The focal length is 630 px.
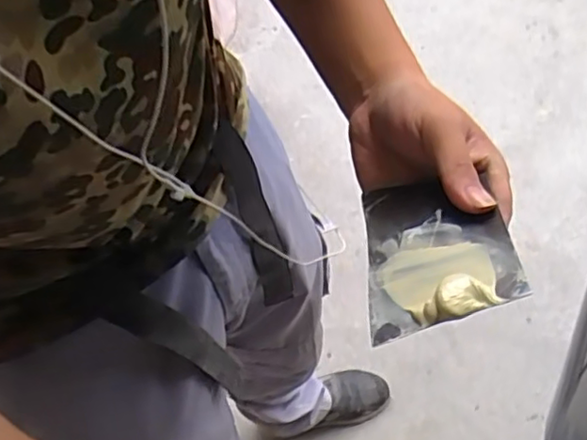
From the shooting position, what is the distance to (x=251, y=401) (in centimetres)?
104.9

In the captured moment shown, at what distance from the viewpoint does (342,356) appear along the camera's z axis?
1.325 metres

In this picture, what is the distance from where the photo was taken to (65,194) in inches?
13.60

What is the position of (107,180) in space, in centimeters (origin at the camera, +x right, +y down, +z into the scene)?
(-9.3, -1.9, 36.4)

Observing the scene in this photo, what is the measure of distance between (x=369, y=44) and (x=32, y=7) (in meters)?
0.203

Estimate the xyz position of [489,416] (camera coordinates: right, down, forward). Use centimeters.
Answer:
(38.8, 39.3, 118.9)

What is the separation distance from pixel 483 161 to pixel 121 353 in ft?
1.086

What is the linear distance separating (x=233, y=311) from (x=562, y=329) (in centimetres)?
86.8

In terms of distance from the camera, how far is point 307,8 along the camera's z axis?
456mm

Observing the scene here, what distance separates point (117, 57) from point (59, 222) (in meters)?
0.098

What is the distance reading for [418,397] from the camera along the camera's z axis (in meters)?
1.236

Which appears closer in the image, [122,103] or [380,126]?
[122,103]

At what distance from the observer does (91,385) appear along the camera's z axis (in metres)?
0.547

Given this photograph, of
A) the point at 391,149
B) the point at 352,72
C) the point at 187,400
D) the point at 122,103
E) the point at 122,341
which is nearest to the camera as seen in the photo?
the point at 122,103

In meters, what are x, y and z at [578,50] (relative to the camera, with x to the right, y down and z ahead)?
(0.762, -0.461, 1.608)

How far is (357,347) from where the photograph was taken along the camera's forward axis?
133.4cm

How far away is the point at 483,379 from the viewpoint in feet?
4.045

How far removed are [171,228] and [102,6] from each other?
0.831 ft

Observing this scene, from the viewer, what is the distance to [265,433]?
1.249 m

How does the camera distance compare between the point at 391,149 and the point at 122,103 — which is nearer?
the point at 122,103

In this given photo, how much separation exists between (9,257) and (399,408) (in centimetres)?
95.4

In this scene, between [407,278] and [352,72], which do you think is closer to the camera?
[407,278]

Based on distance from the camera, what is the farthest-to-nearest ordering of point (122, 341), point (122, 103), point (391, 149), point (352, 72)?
point (122, 341) > point (352, 72) > point (391, 149) > point (122, 103)
